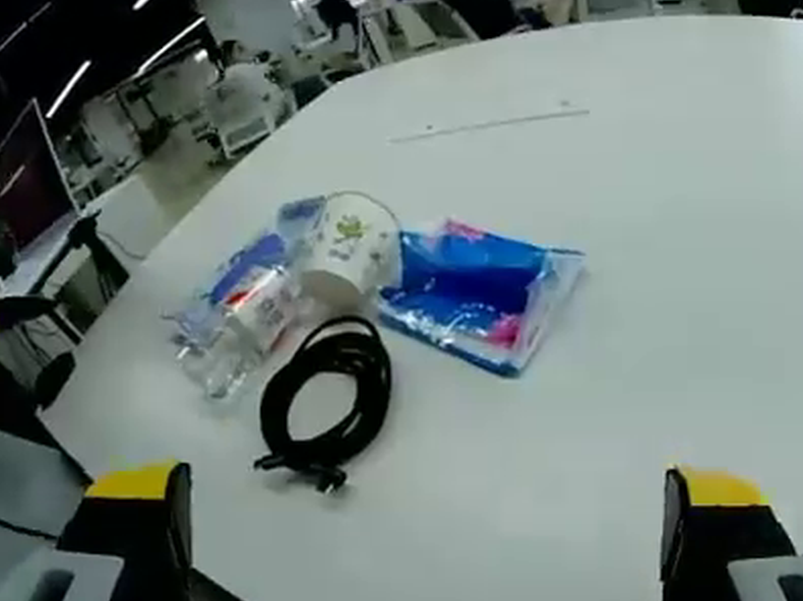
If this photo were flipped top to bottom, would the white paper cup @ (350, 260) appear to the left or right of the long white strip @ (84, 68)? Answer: Right
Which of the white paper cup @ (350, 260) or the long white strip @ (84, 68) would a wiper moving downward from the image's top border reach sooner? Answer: The long white strip
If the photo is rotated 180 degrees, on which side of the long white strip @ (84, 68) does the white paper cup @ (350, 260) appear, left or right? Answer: Left
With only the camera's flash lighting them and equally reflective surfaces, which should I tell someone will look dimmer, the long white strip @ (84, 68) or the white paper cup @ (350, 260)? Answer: The long white strip
